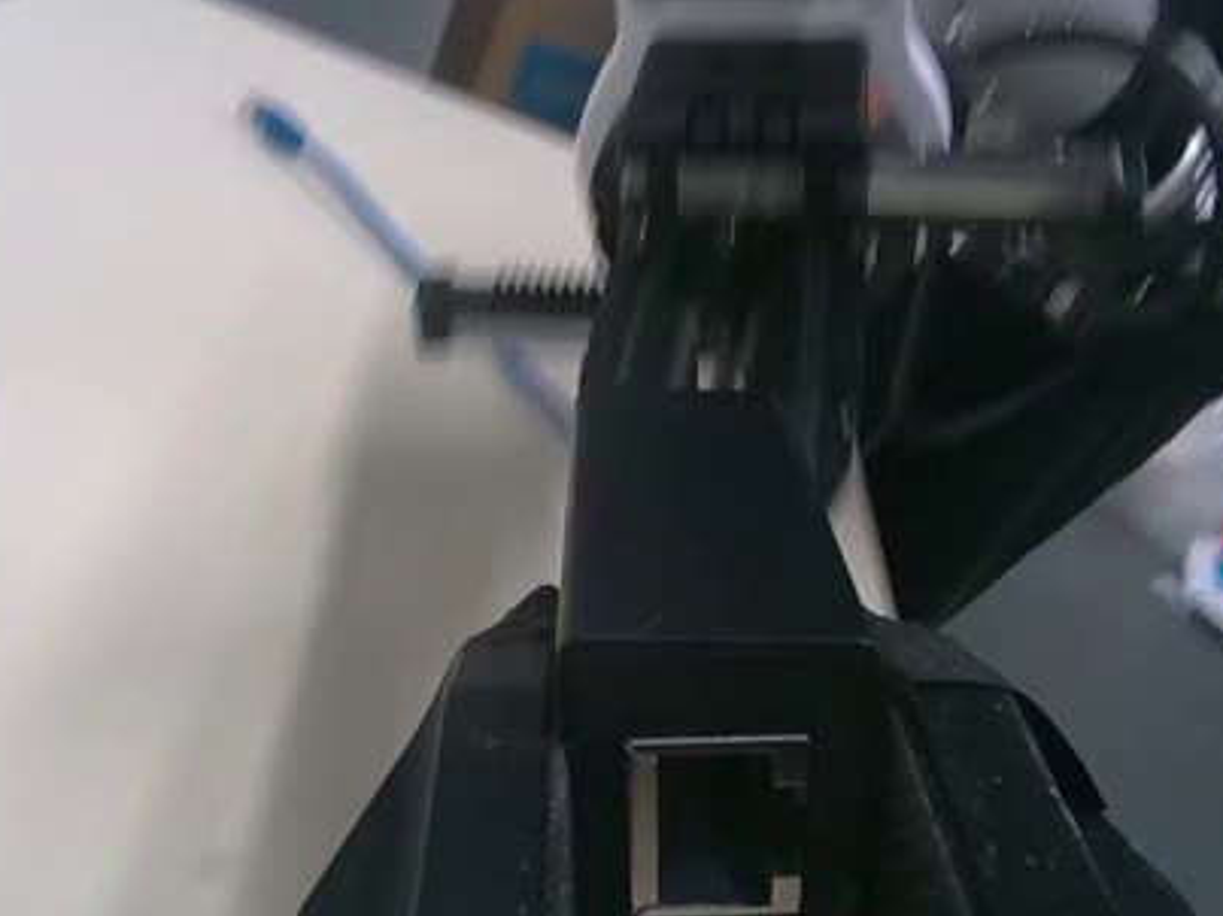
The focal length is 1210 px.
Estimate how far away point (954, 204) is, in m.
0.172
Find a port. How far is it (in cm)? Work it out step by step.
Position in the image: (714, 826)
Edges: (629, 829), (799, 829)
Apparent span = 799 - 629 = 170 px
True span ≈ 1.1 cm
Distance = focal length × true span / apparent span = 1210 × 1.1 / 170 = 7.8 cm
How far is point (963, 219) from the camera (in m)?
0.174
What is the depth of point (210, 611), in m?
0.258
